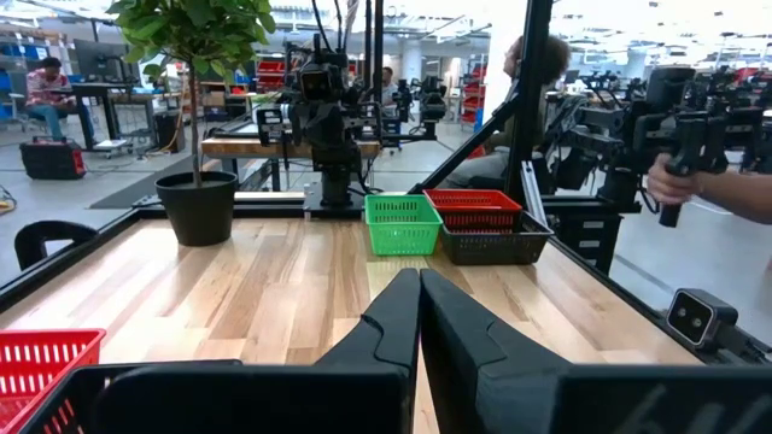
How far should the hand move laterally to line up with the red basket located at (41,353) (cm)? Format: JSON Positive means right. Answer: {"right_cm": -30.2}
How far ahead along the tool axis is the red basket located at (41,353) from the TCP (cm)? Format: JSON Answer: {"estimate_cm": 16.9}
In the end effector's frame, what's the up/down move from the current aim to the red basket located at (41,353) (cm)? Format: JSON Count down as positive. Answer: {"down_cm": 16.1}
